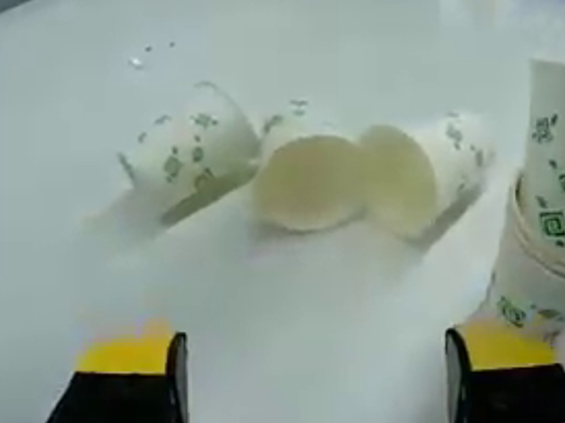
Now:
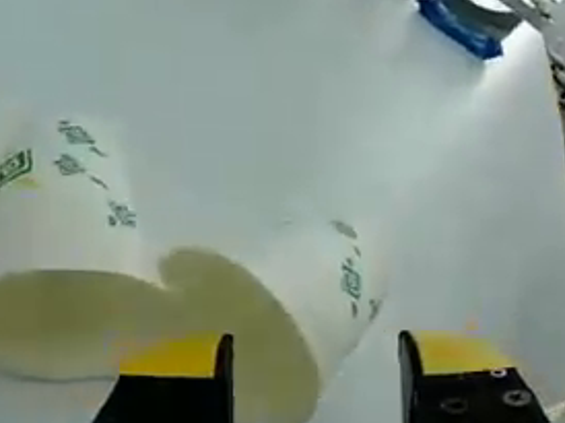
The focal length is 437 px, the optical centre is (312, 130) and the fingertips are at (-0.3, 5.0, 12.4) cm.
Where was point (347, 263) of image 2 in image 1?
[449, 126]
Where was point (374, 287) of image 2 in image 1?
[480, 143]
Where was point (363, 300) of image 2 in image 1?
[467, 146]
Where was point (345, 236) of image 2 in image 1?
[451, 116]
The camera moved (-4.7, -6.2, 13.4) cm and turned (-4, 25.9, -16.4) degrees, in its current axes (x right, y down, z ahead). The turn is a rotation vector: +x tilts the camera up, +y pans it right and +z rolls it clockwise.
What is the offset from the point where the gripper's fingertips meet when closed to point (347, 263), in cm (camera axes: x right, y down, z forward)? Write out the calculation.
Match in image 1: (449, 126)
Lens distortion: small
With the camera's turn undone = (449, 126) rotated by (4, -25.9, 16.4) degrees = (249, 106)
Disparity in y = 106 - 263 = -157 px
Pixels from centre = 106 - 130 = -24 px
Depth = (focal length * move down - pixels from centre * move ahead) / disparity = (437 * (-6.2) - (-24) * 13.4) / (-157) = (-2709.4 - (-321.6)) / (-157) = -2387.8 / (-157) = 15.2 cm
Right of the camera ≈ 1.3 cm
Down from the camera ≈ 4.8 cm
From the fingertips = (right, down, depth) - fingertips = (1.3, 4.8, 15.2) - (-0.3, 5.0, 12.4) = (1.6, -0.2, 2.8) cm
Would the fingertips close on that exact spot? no
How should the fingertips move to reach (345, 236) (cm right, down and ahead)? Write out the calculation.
Match in image 1: (451, 116)
Lens distortion: small
With the camera's turn undone = (451, 116) rotated by (4, -25.9, 16.4) degrees = (254, 97)
Disparity in y = 97 - 236 = -139 px
Pixels from centre = 97 - 130 = -33 px
Depth = (focal length * move down - pixels from centre * move ahead) / disparity = (437 * (-6.2) - (-33) * 13.4) / (-139) = (-2709.4 - (-442.2)) / (-139) = -2267.2 / (-139) = 16.3 cm
Right of the camera = (x - centre x) * depth / focal length = (345 - 312) * 16.3 / 437 = 1.2 cm
Down from the camera = (y - centre y) * depth / focal length = (236 - 130) * 16.3 / 437 = 4.0 cm
From the fingertips = (right, down, depth) - fingertips = (1.2, 4.0, 16.3) - (-0.3, 5.0, 12.4) = (1.5, -1.0, 3.9) cm
Would the fingertips close on that exact spot? no
